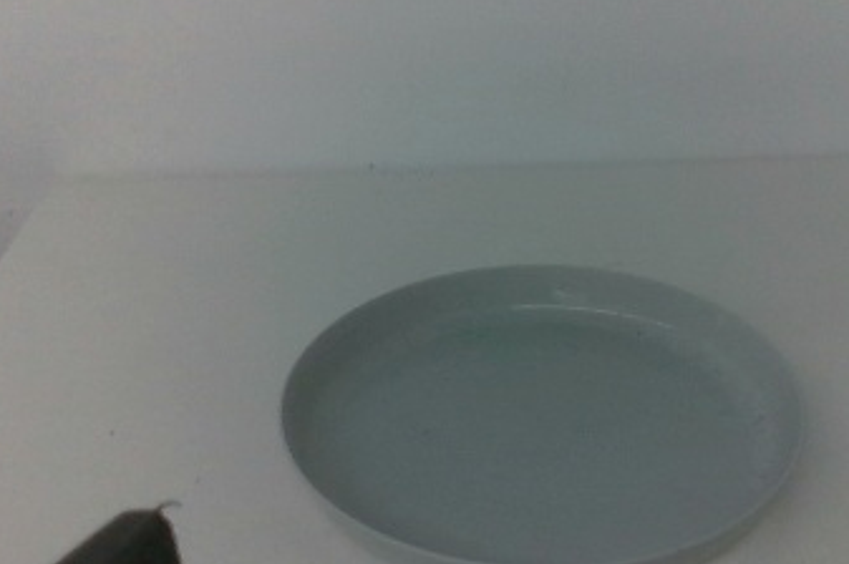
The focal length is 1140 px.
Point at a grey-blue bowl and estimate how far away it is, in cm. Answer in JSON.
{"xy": [542, 426], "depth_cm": 41.8}
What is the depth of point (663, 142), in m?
0.633
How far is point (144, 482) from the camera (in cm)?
39.6
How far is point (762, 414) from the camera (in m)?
0.417
